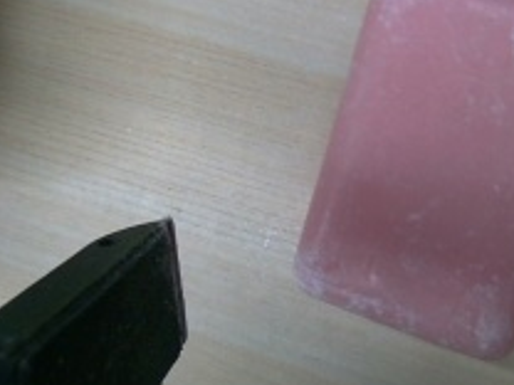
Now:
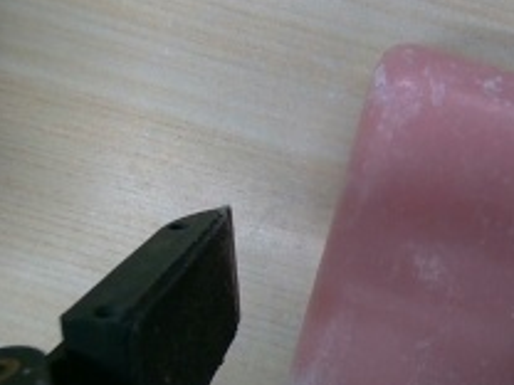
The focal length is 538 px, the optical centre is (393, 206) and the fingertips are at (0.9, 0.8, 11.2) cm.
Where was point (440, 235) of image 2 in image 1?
[431, 113]
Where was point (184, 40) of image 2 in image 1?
out of view
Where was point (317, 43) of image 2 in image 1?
out of view
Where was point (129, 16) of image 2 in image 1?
out of view
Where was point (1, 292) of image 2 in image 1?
[44, 205]
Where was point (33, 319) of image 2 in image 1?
[70, 230]
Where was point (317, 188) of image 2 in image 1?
[327, 103]
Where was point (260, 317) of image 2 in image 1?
[275, 226]
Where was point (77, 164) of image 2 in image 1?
[118, 85]
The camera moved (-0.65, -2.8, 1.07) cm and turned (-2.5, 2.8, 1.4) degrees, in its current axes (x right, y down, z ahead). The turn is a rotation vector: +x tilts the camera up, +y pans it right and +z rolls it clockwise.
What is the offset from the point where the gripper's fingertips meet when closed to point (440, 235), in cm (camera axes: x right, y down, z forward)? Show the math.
Match in image 1: (431, 113)
Lens distortion: small
Without the rotation = (431, 113) rotated by (2.5, -2.8, -1.4) degrees = (402, 88)
Disparity in y = 88 - 235 = -147 px
Pixels from centre = 88 - 206 = -118 px
Depth = (focal length × move down - pixels from centre × move ahead) / disparity = (538 × (-2.8) - (-118) × 1.07) / (-147) = (-1506.4 - (-126.26)) / (-147) = -1380.14 / (-147) = 9.4 cm
Right of the camera = (x - centre x) × depth / focal length = (440 - 393) × 9.4 / 538 = 0.8 cm
Down from the camera = (y - centre y) × depth / focal length = (235 - 206) × 9.4 / 538 = 0.5 cm
Offset = (right, down, depth) - fingertips = (0.8, 0.5, 9.4) - (0.9, 0.8, 11.2) = (-0.1, -0.3, -1.8) cm
Between the fingers? yes
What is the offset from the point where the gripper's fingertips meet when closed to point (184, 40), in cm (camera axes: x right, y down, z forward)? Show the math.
Match in image 1: out of view, so can't triangulate
Estimated depth ≈ 12.4 cm
Right of the camera = (x - centre x) × depth / focal length = (184 - 393) × 12.4 / 538 = -4.8 cm
Down from the camera = (y - centre y) × depth / focal length = (40 - 206) × 12.4 / 538 = -3.8 cm
Offset = (right, down, depth) - fingertips = (-4.8, -3.8, 12.4) - (0.9, 0.8, 11.2) = (-5.7, -4.6, 1.2) cm
Between the fingers? no
